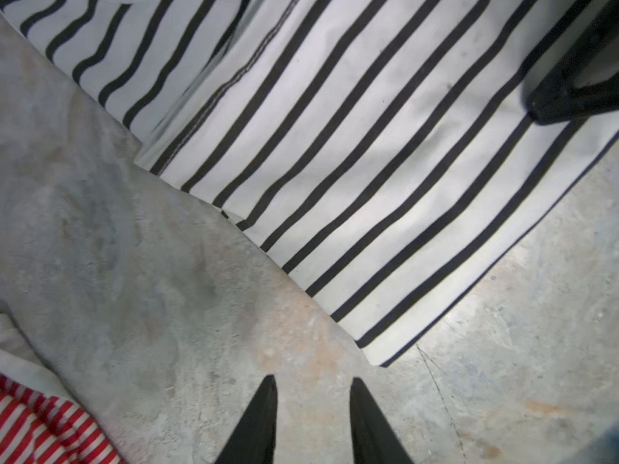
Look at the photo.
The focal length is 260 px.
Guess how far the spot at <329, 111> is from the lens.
~14.9 cm
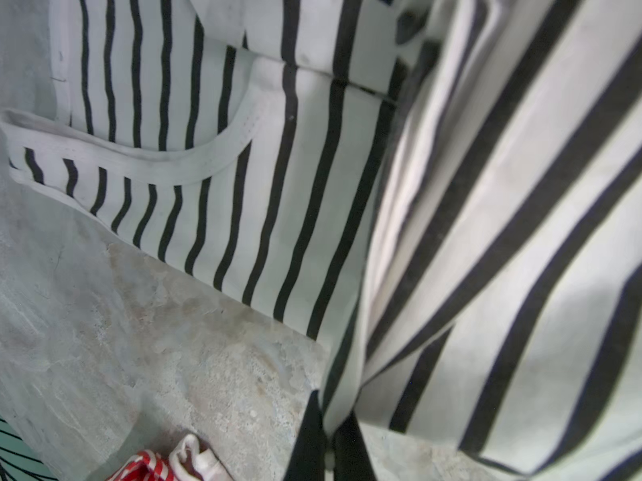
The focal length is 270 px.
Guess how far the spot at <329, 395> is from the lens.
~8.4 cm
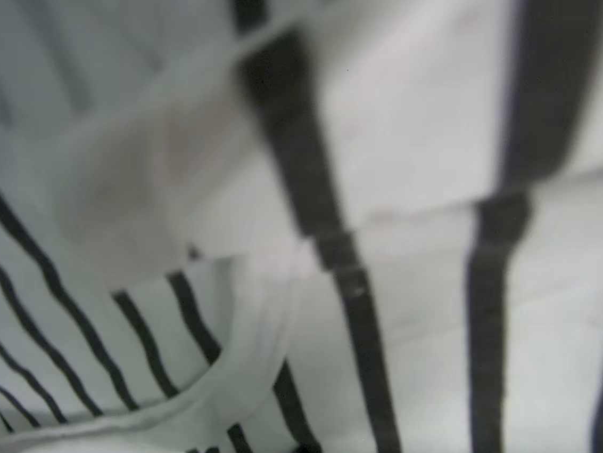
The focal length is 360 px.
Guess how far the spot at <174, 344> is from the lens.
~8.3 cm
